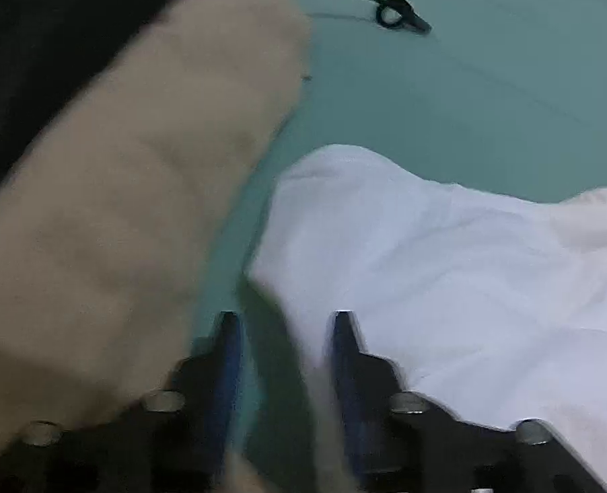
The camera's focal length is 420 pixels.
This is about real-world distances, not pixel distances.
Measured point to point, the point at (492, 475) and the point at (572, 232) are 17 centimetres apart.
The direct distance between the point at (98, 280) and the point at (418, 440) works out to 8 centimetres.
Measured from the camera, the point at (22, 73) is 8 centimetres away.
From where the picture was taken, the point at (330, 454) is about 12 centimetres away.
The distance between the lens and the point at (98, 280) is 9 centimetres.
